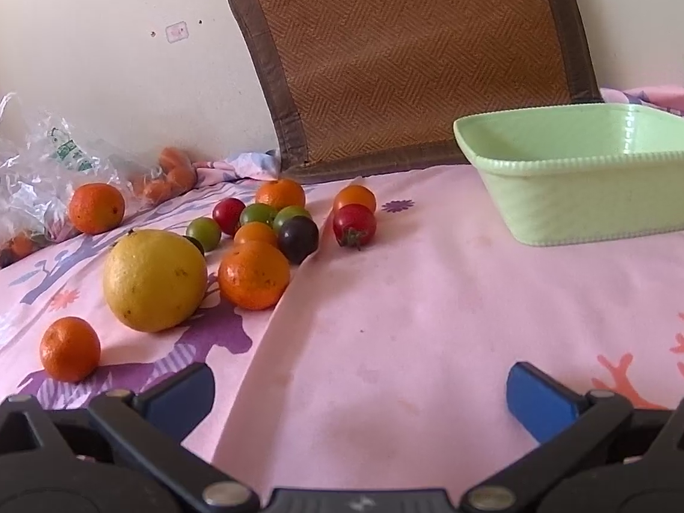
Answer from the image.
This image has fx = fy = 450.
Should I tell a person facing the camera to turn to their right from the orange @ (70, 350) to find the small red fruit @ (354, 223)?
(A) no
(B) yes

A

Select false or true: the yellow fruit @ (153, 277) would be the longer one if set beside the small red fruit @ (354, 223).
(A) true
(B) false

A

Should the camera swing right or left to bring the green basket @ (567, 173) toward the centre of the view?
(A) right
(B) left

A

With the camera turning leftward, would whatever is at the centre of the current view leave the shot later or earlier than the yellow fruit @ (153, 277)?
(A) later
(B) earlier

B

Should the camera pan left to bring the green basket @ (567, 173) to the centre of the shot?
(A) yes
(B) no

B

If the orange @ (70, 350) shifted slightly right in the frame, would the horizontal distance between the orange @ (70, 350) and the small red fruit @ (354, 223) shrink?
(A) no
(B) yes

B

